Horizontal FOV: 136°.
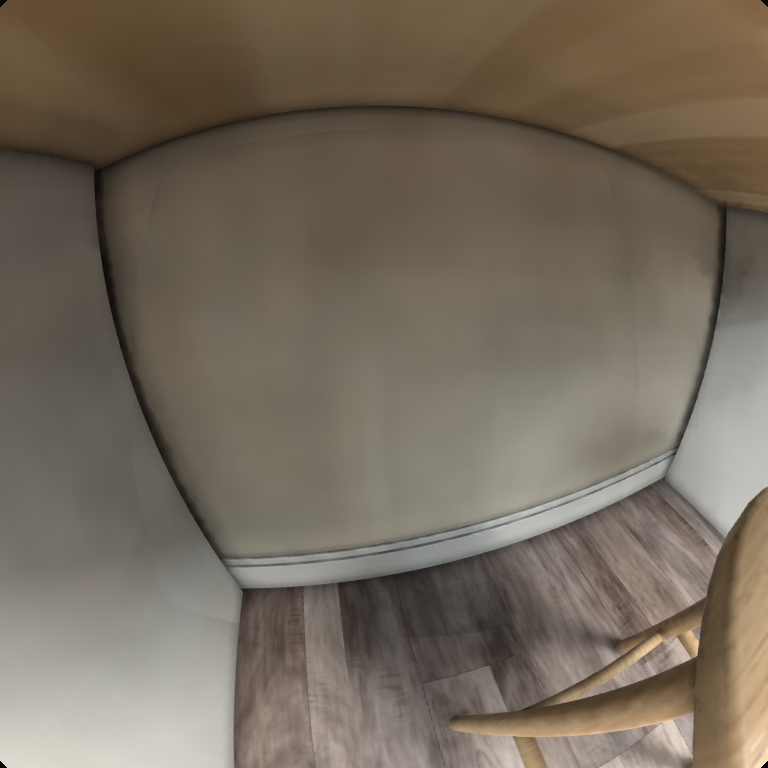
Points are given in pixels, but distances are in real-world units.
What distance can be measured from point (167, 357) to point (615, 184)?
65.3 centimetres

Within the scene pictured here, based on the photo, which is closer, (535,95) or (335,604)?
(535,95)

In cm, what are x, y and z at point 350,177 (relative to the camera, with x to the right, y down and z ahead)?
(-3.5, -21.5, 28.9)

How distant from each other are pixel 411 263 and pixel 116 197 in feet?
1.186

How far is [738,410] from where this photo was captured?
0.408 metres

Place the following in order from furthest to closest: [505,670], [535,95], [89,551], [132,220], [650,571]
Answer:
[650,571]
[505,670]
[132,220]
[535,95]
[89,551]

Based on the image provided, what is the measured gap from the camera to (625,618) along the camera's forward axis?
361mm

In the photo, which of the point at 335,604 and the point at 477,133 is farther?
the point at 335,604

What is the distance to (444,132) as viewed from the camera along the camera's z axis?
0.279 meters

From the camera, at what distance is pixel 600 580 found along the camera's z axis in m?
0.452

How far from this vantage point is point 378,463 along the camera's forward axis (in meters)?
0.443

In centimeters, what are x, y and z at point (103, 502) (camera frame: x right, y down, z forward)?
(-27.9, 11.8, 22.2)

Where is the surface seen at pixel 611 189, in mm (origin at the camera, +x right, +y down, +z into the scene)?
(329, -281, 327)

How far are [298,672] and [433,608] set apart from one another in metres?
0.261

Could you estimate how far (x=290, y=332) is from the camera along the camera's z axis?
1.141ft

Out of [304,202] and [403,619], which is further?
[403,619]

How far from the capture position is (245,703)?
29.7cm

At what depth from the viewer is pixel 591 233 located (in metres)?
0.353

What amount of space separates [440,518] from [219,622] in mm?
417

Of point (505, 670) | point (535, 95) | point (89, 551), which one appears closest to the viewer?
point (89, 551)

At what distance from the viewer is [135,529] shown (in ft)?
0.862

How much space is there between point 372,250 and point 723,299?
776 millimetres

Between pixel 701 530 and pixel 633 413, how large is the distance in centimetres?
40.7
